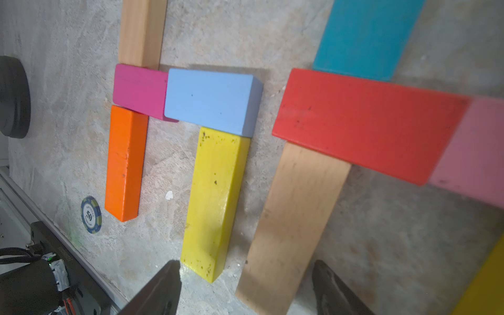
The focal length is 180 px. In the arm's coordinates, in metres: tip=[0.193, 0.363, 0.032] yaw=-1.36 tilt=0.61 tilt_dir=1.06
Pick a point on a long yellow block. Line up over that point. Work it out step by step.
Long yellow block: pixel (215, 201)
Going straight down, the gripper lands at: (249, 262)
Offset right in the image: about -0.021 m
Offset up in the image: about 0.029 m
Image right, in the arm's axes = (cos(yaw), sin(yaw)) = (cos(-1.36), sin(-1.36)) = (0.209, -0.978)
Image up, in the arm's axes = (-sin(yaw), cos(yaw)) = (0.978, 0.209)
Move = offset right * image right + offset up * image up = -0.021 * (0.209, -0.978) + 0.029 * (0.978, 0.209) = (0.024, 0.027) m
New position = tip + move = (0.193, 0.363) + (0.024, 0.027) = (0.217, 0.390) m
Distance to move = sqrt(0.024^2 + 0.027^2) = 0.036 m
Lined up already (within 0.02 m)? 0.036 >= 0.02, so no
